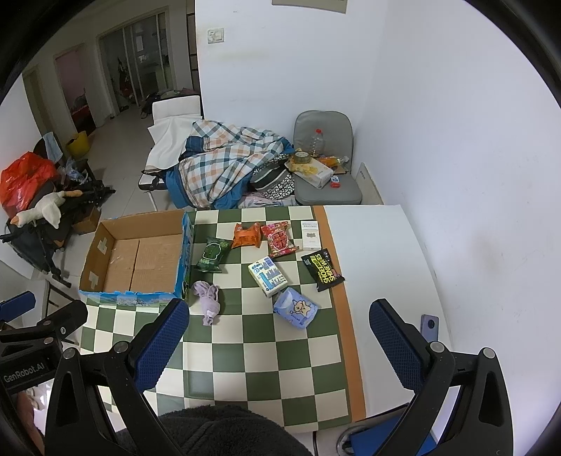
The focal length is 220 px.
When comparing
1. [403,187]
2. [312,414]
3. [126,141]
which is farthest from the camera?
[126,141]

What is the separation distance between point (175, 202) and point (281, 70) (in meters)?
1.042

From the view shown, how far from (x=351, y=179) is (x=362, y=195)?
0.476ft

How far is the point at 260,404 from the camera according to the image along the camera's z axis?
0.395 metres

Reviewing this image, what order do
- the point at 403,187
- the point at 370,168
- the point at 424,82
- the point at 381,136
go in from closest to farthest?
the point at 424,82 → the point at 403,187 → the point at 381,136 → the point at 370,168

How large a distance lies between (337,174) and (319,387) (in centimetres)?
121.0

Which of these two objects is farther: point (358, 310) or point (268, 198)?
point (268, 198)

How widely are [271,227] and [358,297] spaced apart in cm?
32.7

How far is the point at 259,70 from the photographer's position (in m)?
0.936

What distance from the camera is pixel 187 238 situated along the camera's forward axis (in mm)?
552

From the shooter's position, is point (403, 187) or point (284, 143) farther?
point (284, 143)

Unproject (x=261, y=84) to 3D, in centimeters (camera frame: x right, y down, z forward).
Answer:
(-9.6, -88.3, 101.3)

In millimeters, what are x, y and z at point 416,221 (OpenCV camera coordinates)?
(559, -67, 744)

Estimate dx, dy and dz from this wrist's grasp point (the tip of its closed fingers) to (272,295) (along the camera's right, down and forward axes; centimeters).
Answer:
(-1.7, 11.3, 42.8)

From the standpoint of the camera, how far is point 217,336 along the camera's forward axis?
487 mm

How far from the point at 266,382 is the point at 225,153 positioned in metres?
1.119

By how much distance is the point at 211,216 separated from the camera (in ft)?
2.292

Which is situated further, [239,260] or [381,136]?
[381,136]

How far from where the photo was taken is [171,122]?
1211 millimetres

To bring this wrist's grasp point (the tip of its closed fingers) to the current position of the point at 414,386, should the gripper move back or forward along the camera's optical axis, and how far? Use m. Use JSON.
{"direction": "back", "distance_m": 0.071}

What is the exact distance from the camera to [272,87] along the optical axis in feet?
3.383

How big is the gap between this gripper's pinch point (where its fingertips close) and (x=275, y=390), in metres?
0.432

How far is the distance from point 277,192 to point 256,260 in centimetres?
71.2

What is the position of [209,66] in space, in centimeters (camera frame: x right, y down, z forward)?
(-38.6, -96.1, 87.5)

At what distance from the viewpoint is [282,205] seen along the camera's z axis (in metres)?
1.271

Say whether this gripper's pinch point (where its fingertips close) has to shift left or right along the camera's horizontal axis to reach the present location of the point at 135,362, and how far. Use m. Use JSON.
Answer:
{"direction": "left", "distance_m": 0.056}

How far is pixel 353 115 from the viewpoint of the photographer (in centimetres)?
115.9
